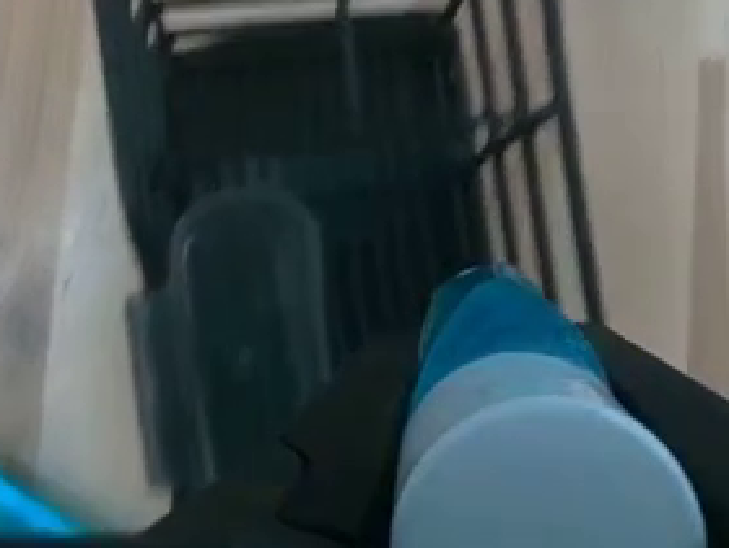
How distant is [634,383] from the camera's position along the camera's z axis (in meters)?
0.09

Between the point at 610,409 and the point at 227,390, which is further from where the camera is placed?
the point at 227,390

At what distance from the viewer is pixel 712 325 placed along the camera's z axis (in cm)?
24.3

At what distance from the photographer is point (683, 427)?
75 millimetres

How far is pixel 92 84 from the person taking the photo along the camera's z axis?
227mm

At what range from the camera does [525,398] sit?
0.204 ft

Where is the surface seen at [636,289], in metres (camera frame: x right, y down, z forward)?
(0.080, 0.004, 0.241)

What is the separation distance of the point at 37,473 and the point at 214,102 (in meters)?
0.10

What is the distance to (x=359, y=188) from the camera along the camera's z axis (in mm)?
217

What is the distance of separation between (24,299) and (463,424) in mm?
188

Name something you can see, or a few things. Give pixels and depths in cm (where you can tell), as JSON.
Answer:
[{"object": "small black wire rack", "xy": [328, 128]}, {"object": "pale round cap", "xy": [535, 492], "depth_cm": 6.1}]

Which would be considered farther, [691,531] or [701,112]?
[701,112]

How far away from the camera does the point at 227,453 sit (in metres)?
0.14

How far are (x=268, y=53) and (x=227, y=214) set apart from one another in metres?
0.09

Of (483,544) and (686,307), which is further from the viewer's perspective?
(686,307)

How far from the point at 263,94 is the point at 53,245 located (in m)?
0.07

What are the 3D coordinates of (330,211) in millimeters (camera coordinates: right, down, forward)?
(-8, -16, 216)

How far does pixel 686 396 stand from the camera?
82 millimetres
